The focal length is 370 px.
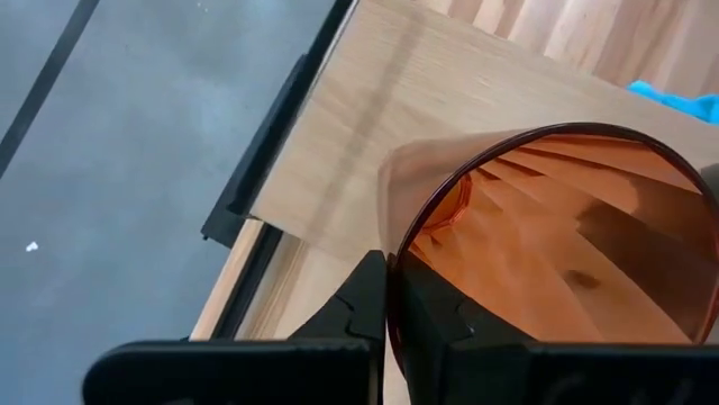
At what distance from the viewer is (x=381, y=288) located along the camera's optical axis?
0.078m

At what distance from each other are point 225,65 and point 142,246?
2.291 ft

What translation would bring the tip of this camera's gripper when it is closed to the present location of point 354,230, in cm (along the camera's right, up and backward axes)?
(-1.5, 0.2, -14.7)

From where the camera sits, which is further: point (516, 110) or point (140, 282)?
point (140, 282)

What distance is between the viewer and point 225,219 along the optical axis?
0.762 meters

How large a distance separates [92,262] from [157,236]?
0.249 m

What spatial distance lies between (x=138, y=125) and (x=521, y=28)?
1323 millimetres

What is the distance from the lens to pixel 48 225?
1.273 metres

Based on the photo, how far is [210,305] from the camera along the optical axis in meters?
0.412

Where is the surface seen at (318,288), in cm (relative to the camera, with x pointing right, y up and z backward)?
(-4.7, -9.0, -39.8)

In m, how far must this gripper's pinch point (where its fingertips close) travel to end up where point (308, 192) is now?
0.161

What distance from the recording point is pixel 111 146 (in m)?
1.290

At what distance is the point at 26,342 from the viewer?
4.058 feet

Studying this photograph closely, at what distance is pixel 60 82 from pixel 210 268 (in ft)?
2.968

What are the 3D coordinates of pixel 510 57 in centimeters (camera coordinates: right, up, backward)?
(10.4, 10.4, -25.4)

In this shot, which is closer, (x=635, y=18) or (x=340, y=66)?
(x=340, y=66)

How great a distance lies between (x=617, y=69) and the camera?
0.394m

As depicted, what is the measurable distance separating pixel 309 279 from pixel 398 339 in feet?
1.042

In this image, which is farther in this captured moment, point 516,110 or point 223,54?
point 223,54

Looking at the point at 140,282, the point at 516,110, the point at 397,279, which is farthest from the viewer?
the point at 140,282

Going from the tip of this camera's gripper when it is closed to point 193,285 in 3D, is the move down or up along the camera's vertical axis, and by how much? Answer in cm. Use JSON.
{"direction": "down", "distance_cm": 24.9}

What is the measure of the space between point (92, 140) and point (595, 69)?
1.525 meters

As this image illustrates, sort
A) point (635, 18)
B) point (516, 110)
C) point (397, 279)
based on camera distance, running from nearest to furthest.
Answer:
1. point (397, 279)
2. point (516, 110)
3. point (635, 18)

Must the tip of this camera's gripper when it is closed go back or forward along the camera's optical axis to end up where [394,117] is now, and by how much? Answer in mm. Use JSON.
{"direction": "forward", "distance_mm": 145}

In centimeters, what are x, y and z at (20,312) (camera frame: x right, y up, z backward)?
(-118.2, -36.9, -124.8)

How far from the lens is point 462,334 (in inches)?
2.36

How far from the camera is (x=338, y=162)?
25.9 cm
